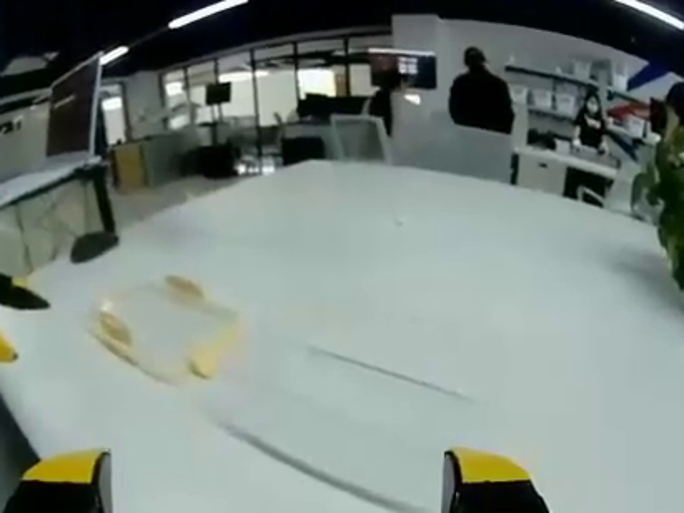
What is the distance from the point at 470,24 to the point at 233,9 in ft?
11.48

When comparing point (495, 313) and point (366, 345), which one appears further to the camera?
point (495, 313)

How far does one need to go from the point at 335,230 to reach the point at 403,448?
419mm

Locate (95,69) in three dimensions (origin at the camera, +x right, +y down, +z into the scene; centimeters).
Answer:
(-49.1, -42.1, 53.6)

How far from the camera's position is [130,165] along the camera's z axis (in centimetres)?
416.5

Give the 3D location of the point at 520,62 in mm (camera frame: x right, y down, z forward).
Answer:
(2672, -2765, 4031)

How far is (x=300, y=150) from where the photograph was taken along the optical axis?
167.44 inches

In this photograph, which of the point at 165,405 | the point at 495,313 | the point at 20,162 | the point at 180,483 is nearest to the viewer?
the point at 180,483

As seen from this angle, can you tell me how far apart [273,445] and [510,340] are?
25.0 cm

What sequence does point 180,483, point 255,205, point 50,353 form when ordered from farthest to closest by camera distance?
point 255,205
point 50,353
point 180,483

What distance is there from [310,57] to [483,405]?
5.48 meters

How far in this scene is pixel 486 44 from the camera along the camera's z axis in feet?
13.32

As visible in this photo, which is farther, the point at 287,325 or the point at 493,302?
the point at 493,302

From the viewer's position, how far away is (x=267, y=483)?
0.18 m

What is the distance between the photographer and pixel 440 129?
1.47 meters

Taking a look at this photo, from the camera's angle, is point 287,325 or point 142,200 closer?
point 287,325

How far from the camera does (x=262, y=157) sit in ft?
16.25

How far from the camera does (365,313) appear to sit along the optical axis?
36.6 cm

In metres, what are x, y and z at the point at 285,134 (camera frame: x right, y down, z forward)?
(-0.696, -1.631, 4.442)

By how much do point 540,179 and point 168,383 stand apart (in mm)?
2929

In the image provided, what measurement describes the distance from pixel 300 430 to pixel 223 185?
4.30m

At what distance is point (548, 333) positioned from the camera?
0.33 m

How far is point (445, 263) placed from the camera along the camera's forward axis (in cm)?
48.3
